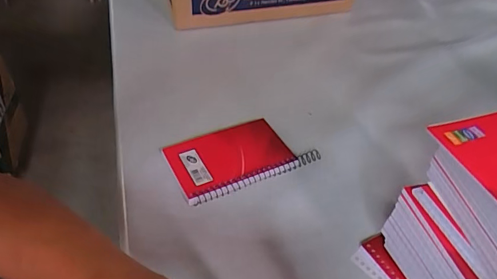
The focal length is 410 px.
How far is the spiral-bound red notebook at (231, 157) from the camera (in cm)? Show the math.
Edges: (185, 197), (316, 149)
True span: about 15.5 cm
Span in pixels = sqrt((316 - 185)^2 + (197 - 149)^2) = 140 px
Distance from the camera = focal length * true span / span in pixels = 410 * 15.5 / 140 = 45.4 cm
